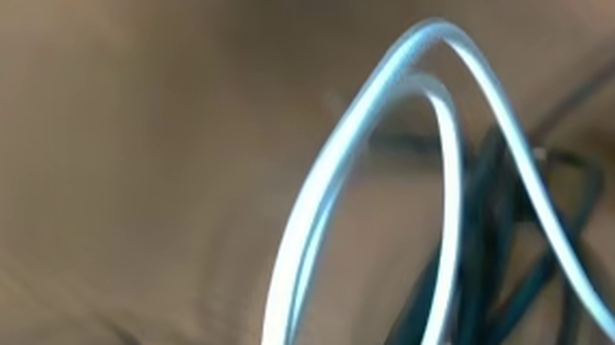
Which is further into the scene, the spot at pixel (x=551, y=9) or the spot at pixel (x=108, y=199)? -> the spot at pixel (x=108, y=199)
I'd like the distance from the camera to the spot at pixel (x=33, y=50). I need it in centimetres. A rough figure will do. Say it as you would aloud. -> fifty-three centimetres
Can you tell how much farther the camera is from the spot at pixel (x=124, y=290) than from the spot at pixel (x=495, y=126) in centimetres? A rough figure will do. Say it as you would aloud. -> nine centimetres
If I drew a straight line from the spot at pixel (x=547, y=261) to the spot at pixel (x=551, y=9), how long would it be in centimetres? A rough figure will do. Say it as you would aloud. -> ten centimetres
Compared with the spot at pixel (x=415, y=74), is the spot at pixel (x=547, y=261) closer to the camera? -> yes
